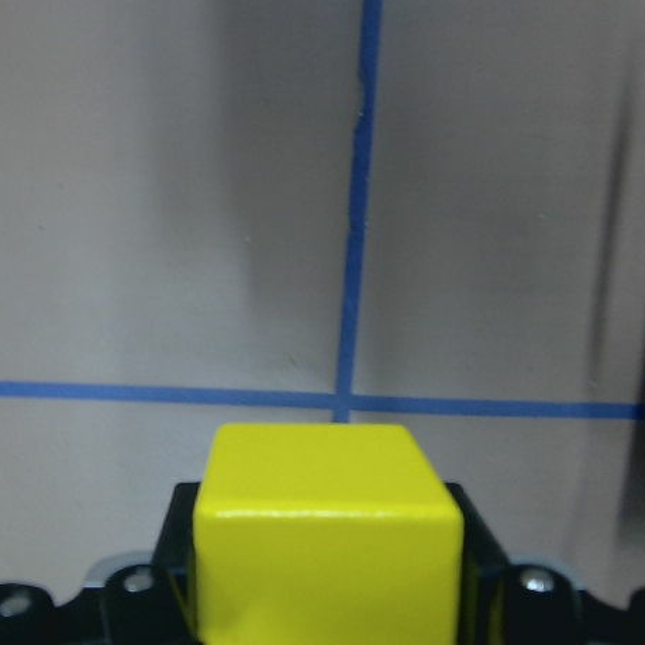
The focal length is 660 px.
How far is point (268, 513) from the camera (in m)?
0.128
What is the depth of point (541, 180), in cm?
36.0
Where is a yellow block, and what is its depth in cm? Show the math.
Position in the image: (328, 524)
Edges: (195, 534), (461, 534)
Size in pixels = 461 - 195 = 266 px
Actual size ≈ 5.2 cm
Distance from the camera = focal length × actual size / size in pixels = 660 × 5.2 / 266 = 12.9 cm
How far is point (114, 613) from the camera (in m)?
0.098
